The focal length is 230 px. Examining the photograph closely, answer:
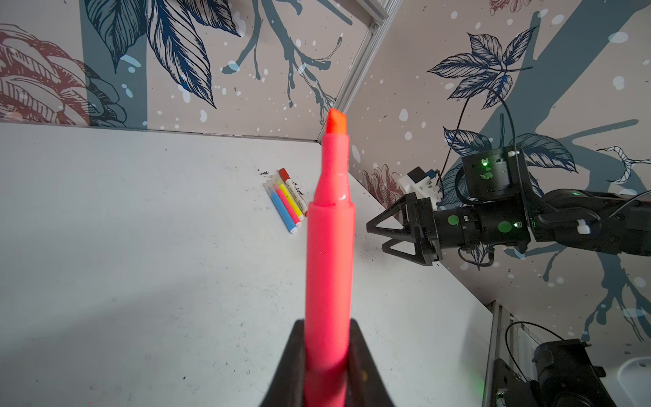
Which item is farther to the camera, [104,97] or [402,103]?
[402,103]

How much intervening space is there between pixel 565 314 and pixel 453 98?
0.556 meters

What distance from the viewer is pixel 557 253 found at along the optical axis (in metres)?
0.526

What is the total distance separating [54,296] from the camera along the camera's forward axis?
22.2 centimetres

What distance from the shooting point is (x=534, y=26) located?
0.497 metres

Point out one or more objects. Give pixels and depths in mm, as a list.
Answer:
- pink pen [329, 253]: 67 mm

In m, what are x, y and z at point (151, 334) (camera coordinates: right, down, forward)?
(-0.177, 0.131, 0.235)

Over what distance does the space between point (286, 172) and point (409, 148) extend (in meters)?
0.395

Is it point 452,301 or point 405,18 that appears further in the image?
point 405,18

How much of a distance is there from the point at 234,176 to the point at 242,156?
0.287ft

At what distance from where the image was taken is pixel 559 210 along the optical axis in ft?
0.878

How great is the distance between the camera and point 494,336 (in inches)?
19.86

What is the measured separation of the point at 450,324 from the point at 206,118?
0.701 meters

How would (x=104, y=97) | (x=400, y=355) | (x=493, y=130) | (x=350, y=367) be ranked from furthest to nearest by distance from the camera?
(x=493, y=130), (x=104, y=97), (x=400, y=355), (x=350, y=367)

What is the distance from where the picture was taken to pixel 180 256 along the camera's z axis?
1.006ft

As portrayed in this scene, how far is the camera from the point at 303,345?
2.84 inches

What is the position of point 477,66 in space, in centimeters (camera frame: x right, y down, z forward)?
(38.4, -30.7, 57.0)

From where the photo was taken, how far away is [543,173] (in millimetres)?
521
